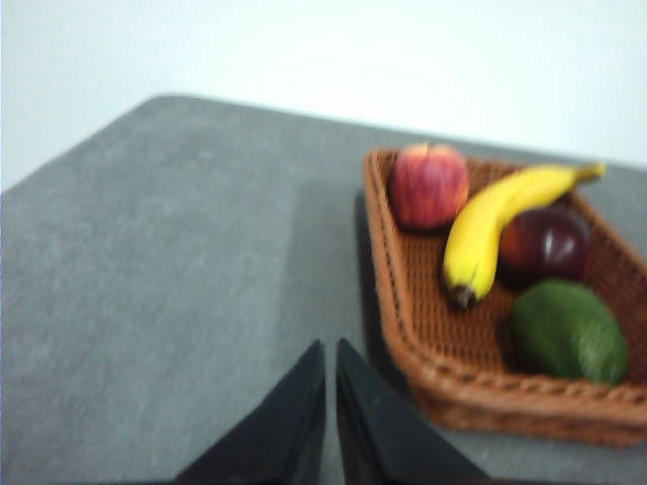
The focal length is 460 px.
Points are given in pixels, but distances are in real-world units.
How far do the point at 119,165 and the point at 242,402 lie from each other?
324 mm

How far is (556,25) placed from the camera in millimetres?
630

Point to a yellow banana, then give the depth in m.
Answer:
[492, 226], 0.361 m

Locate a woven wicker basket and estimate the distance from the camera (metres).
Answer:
[404, 293], 0.258 metres

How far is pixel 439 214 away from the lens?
1.285 feet

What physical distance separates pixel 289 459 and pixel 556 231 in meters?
0.314

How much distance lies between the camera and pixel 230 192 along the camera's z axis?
0.457 m

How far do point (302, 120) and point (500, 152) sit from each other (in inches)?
11.92

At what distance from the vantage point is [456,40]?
2.120 ft

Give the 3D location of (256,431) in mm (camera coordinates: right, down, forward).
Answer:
(-13, 32, 79)

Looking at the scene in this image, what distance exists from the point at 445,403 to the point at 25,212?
35.4 centimetres

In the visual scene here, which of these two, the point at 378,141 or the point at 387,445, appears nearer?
the point at 387,445

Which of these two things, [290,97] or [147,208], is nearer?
[147,208]

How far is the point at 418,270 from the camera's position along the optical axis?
366mm

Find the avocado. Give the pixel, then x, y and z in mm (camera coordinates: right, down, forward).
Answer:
[568, 330], at (130, 48, 253)

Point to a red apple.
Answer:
(430,185)

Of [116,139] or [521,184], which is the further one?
[116,139]

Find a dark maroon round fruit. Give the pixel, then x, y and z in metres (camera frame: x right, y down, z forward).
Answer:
(545,244), at (0.154, 0.001, 0.332)

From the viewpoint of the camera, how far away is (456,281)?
31.5 cm

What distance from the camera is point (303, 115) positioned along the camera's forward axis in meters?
0.705

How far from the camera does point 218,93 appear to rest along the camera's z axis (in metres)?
0.699

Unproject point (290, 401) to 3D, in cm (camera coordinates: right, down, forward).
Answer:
(-0.8, 3.1, 8.9)
